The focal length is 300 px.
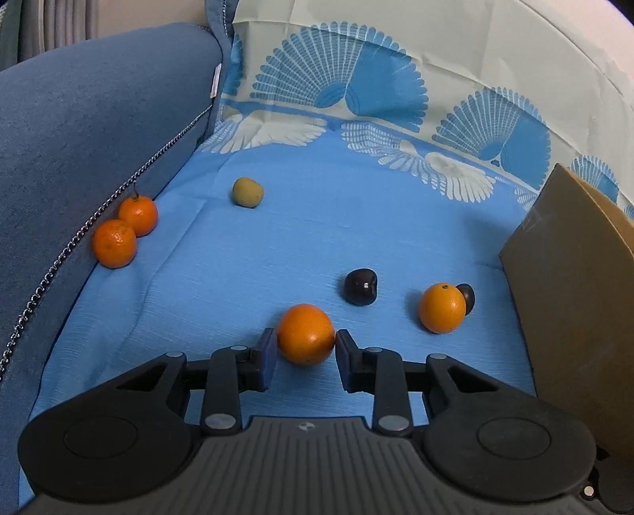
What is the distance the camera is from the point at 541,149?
409mm

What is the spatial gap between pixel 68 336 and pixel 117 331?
0.041 meters

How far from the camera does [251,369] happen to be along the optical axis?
9.8cm

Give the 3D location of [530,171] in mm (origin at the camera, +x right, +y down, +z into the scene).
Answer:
(437, -186, 441)

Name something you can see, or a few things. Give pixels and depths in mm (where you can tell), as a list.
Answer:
- fan-patterned cloth (356,86): 396 mm
- brown cardboard box (574,285)
- dark blue cushion (79,130): 144 mm
- orange (306,334): 148 mm
- olive-green fruit (247,192): 261 mm

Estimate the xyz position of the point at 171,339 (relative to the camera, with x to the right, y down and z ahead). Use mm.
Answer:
(-89, 48, 172)

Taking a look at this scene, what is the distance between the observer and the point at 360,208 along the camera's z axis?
0.302 meters

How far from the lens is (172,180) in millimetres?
301

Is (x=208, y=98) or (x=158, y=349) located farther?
(x=208, y=98)

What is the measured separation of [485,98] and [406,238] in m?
0.333

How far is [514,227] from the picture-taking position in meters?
0.350

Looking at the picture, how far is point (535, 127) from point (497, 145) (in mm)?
99

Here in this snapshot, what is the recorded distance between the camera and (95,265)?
0.202 m

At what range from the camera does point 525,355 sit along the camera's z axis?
0.212 metres

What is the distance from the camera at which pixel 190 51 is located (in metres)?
0.275

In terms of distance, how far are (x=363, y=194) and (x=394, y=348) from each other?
18.3 cm

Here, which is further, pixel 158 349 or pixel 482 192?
pixel 482 192

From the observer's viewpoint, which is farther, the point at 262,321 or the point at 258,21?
the point at 258,21
